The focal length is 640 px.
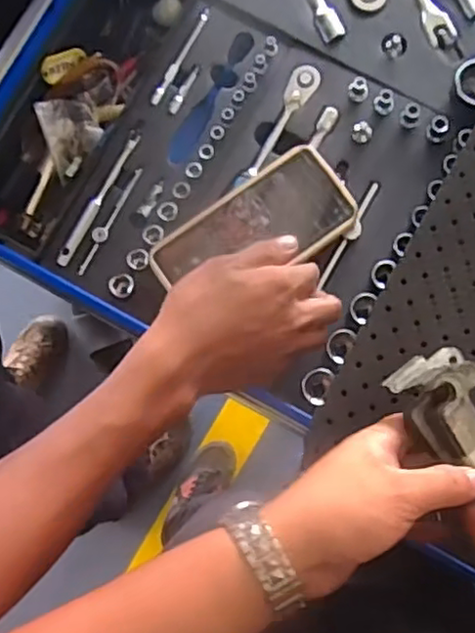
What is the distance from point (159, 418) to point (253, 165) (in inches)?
10.64

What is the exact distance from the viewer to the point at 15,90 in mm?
600

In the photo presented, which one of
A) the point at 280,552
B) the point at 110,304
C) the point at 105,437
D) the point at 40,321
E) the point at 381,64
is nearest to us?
the point at 280,552

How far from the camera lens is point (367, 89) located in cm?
59.4

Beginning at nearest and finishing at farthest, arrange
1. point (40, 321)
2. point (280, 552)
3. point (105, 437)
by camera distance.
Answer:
point (280, 552) < point (105, 437) < point (40, 321)

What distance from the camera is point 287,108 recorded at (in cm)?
59.8

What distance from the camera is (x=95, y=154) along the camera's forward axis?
1.954ft

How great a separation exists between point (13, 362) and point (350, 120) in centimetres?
99.5

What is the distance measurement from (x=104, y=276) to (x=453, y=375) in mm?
316

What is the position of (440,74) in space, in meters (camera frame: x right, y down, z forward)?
(0.176, -0.202, 0.595)

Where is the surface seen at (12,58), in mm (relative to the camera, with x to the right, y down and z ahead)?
(-190, -211, 594)

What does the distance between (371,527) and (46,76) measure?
498mm

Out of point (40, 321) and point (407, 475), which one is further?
point (40, 321)

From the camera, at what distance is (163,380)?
15.97 inches

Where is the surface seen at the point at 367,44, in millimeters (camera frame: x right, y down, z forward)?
(114, -230, 606)

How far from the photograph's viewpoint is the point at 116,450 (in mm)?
385

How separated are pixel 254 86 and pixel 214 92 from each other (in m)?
0.04

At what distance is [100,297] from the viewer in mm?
551

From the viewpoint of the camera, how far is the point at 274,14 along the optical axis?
2.021 feet

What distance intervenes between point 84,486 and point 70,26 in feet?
1.41

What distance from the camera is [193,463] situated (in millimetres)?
1329

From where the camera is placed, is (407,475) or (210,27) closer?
(407,475)
